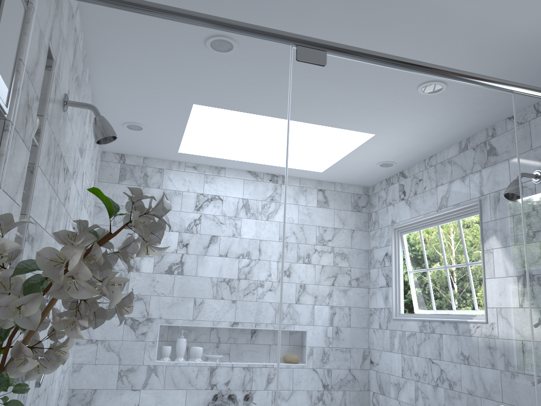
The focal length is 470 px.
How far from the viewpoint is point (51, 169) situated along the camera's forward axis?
15.6 feet

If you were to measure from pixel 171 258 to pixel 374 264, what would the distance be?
2527 mm

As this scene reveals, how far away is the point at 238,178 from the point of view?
646cm

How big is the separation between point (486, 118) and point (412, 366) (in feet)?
10.1

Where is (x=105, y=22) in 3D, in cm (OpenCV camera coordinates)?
(-196, -213, 555)

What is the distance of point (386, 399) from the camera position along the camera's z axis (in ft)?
15.6

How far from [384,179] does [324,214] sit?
0.98 metres

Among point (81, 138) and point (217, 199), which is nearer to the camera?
point (81, 138)

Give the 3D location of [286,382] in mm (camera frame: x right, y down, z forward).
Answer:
(165, 1901, 4966)

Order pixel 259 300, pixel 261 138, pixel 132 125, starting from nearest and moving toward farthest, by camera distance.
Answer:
pixel 259 300
pixel 132 125
pixel 261 138

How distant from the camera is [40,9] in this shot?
4.92 m

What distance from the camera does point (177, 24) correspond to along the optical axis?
220 inches

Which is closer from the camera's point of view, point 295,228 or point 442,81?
point 442,81

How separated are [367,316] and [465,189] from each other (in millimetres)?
1873

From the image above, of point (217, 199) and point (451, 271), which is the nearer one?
point (451, 271)

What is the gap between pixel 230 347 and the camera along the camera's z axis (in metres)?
5.27

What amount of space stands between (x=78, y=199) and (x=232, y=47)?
8.30 feet

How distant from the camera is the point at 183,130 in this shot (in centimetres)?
612

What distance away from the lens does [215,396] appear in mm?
4831

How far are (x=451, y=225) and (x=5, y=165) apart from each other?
511 cm

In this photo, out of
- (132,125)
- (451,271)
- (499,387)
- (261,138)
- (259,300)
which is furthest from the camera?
(261,138)

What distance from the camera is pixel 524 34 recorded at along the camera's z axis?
1.89 m

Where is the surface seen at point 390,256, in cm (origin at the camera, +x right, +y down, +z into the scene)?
(146, 66, 573)
